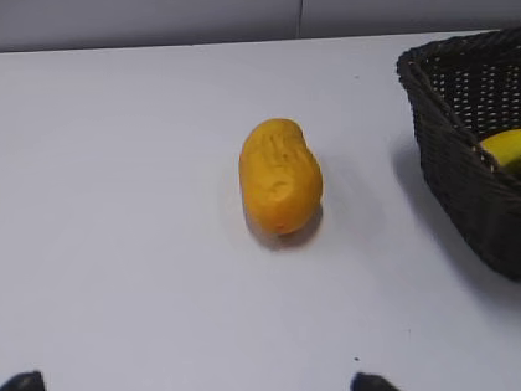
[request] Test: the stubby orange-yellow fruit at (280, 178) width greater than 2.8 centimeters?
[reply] yes
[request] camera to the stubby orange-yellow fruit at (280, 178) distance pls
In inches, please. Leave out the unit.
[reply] 17.7
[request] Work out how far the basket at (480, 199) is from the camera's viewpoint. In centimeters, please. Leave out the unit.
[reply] 39.6
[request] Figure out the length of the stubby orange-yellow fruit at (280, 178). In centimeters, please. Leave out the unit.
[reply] 10.2
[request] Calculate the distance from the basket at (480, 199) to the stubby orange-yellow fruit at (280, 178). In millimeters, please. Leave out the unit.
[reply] 133
